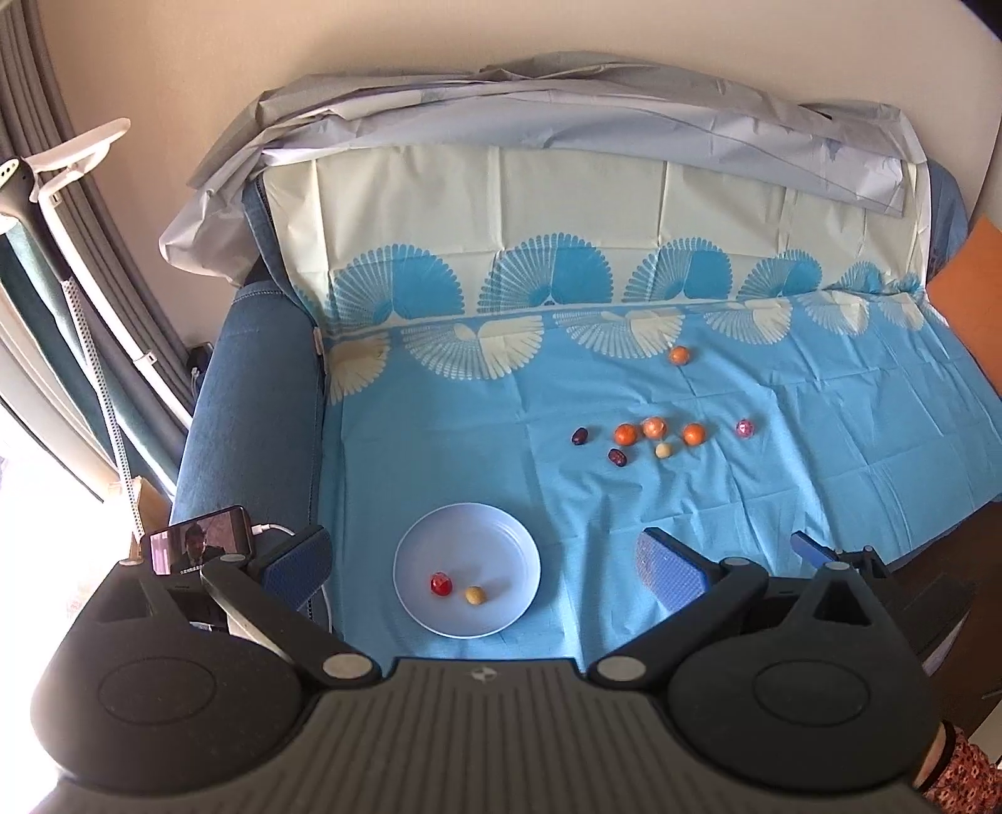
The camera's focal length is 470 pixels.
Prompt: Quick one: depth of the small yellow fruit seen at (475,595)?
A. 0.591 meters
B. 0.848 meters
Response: A

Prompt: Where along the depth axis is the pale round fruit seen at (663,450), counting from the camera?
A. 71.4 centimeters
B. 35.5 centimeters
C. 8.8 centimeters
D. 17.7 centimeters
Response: A

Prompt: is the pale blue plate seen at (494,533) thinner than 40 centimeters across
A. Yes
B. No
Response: A

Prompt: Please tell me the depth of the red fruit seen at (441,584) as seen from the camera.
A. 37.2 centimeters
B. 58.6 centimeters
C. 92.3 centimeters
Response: B

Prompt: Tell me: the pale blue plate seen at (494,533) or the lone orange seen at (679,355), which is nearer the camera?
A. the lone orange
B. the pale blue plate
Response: B

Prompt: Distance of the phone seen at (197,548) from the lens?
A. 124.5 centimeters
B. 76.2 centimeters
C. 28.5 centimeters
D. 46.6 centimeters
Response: D

